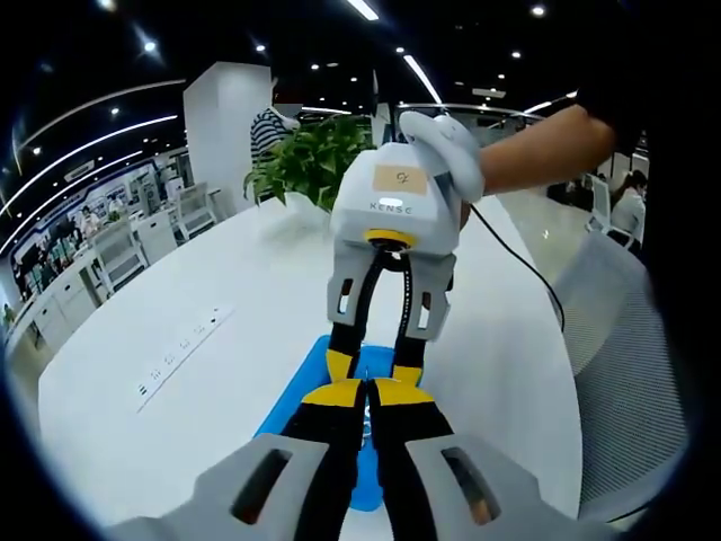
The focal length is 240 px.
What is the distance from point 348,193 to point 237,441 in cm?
28.1

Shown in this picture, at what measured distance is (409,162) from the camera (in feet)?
0.347

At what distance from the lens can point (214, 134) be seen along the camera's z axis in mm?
2179

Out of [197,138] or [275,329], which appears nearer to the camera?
[275,329]

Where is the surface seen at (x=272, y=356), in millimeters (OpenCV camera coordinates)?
(-134, 121, 307)

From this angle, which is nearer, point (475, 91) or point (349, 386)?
point (349, 386)

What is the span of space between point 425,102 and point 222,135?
15.261ft

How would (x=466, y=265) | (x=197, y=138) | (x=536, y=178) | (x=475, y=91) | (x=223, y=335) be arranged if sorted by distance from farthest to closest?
(x=475, y=91) > (x=197, y=138) > (x=466, y=265) > (x=223, y=335) > (x=536, y=178)

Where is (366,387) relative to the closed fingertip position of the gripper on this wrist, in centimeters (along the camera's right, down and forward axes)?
(-0.3, 0.3, 0.1)

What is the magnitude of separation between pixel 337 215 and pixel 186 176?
5506 mm

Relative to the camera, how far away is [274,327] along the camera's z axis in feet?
1.179

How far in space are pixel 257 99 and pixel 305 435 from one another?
3.780 meters

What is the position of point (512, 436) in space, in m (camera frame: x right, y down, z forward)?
(0.158, 0.178, 0.174)

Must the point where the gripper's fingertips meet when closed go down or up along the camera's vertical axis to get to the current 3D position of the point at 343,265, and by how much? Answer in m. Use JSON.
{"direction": "up", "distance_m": 0.063}

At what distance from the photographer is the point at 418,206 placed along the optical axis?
10.1 cm

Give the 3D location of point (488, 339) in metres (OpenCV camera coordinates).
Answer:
(0.176, 0.098, 0.301)

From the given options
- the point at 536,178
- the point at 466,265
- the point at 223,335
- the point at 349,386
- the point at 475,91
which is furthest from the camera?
the point at 475,91

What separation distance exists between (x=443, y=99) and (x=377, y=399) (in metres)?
6.290

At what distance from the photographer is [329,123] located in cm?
60.1

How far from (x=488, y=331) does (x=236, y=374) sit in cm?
37.1

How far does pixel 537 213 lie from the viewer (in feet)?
10.402

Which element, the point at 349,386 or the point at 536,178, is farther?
the point at 536,178

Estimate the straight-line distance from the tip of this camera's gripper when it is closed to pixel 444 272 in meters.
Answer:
0.091

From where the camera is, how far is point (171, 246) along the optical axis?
1.794m

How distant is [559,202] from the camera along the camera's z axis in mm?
3586

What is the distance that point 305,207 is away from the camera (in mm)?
712

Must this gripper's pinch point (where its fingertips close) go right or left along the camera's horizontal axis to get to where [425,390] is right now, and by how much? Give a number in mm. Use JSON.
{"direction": "right", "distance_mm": 66}
